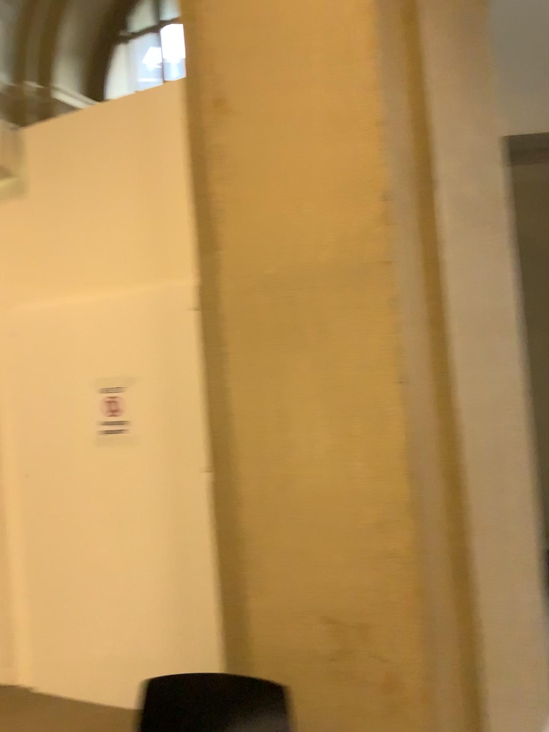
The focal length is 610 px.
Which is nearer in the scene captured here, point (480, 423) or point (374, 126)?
point (374, 126)

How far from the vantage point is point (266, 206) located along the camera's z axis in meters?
1.76

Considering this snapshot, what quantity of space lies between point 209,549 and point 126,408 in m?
0.82

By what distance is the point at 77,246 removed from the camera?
3.28m

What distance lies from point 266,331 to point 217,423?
0.46 m

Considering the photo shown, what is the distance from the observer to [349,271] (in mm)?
1657

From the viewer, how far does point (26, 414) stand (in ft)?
11.1

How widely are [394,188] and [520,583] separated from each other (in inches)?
52.9

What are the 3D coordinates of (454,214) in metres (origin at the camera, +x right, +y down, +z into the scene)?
(0.53, -0.44, 1.81)

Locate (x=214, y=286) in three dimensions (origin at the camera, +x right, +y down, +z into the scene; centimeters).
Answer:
(-19, -25, 192)

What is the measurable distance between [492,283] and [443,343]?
422mm

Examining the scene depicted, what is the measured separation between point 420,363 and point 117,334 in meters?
1.92

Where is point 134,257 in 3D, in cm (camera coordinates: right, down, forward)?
(-73, -55, 313)

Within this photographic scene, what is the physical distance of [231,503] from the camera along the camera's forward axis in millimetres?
1936

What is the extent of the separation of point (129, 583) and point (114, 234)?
180 cm

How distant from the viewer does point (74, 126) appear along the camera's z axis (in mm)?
3293

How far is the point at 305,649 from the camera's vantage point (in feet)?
5.63

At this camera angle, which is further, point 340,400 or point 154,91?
point 154,91

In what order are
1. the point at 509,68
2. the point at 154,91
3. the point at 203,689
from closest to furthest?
the point at 203,689, the point at 154,91, the point at 509,68

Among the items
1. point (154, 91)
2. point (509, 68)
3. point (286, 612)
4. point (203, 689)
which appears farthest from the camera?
point (509, 68)

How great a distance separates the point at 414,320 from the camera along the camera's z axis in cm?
165

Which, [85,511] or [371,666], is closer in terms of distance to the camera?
[371,666]

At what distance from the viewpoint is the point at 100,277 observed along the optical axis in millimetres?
3215
